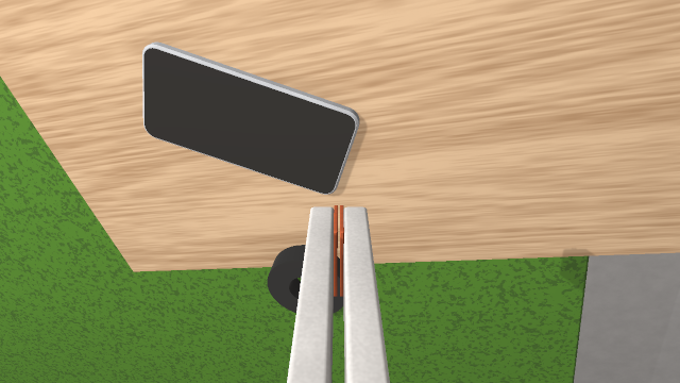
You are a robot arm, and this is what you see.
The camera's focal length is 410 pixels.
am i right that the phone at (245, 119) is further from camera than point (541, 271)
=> nope
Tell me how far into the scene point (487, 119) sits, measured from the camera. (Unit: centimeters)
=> 26.2 cm
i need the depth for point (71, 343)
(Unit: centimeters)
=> 52.2 cm
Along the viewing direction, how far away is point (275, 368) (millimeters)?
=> 477 mm
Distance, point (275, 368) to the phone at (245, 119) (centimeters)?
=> 32.2 cm
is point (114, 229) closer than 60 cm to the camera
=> yep
